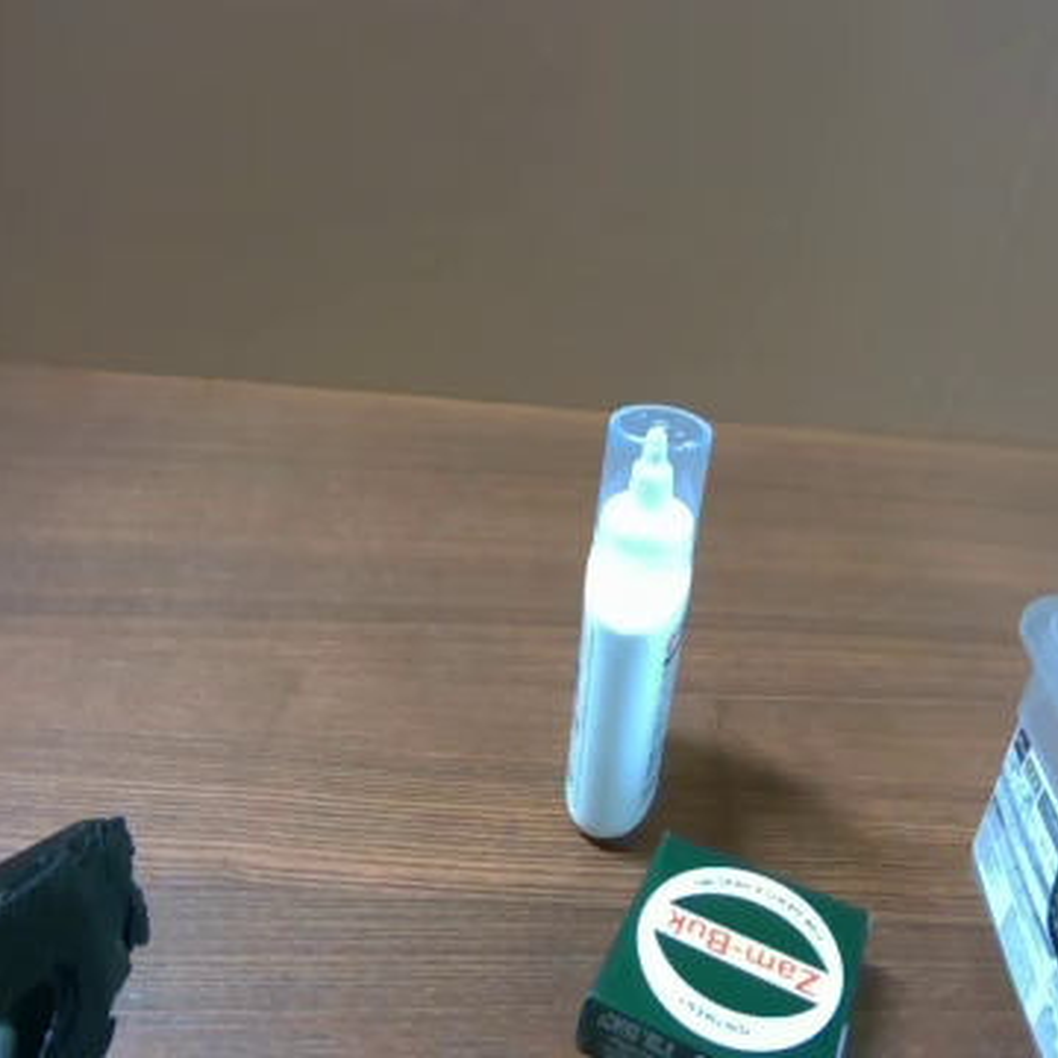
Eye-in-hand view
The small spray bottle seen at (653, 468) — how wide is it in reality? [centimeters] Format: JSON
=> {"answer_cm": 2.7}
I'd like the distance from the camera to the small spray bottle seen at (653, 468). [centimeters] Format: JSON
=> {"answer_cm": 27.1}
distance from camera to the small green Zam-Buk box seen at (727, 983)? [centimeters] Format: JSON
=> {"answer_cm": 25.0}
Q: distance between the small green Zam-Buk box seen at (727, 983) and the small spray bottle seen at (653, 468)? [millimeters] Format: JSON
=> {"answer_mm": 139}
